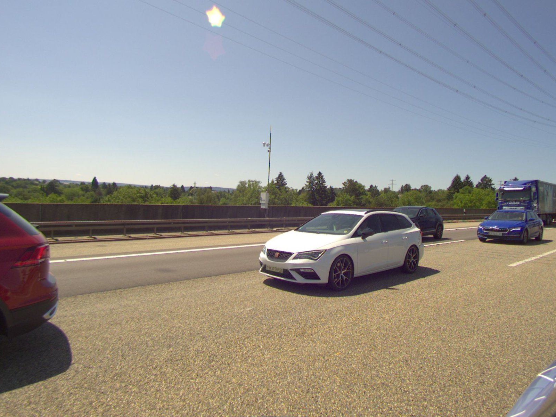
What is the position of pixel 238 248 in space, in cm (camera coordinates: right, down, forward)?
(-136, 131, 1184)

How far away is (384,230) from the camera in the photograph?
7.24 meters

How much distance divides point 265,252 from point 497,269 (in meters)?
5.88

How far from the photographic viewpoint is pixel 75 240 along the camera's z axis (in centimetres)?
1277

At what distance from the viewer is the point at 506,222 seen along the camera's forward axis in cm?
1501

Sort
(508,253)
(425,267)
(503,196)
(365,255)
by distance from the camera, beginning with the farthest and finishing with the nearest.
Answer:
(503,196)
(508,253)
(425,267)
(365,255)

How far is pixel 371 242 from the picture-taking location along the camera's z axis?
22.3 feet

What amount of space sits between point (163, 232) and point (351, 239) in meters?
11.6

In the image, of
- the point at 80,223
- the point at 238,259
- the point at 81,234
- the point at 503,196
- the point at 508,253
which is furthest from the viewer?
the point at 503,196

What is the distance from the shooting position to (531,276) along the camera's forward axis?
765cm

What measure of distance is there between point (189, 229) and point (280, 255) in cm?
1210

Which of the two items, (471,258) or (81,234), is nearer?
(471,258)

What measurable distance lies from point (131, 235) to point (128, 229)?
3.64ft

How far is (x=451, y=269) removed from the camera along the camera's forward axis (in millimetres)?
8453

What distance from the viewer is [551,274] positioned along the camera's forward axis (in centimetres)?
799

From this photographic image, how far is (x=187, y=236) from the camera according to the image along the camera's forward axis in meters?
15.7

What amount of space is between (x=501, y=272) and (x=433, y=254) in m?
2.99

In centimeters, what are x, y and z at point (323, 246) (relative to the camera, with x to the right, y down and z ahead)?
(79, 63, 608)

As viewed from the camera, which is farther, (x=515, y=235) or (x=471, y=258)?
(x=515, y=235)

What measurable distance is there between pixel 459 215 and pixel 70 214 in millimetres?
35751

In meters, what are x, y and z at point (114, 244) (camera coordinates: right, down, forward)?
(-5.98, 1.28, 12.50)

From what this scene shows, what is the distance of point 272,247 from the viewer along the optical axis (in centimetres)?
653

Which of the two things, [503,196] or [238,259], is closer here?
[238,259]
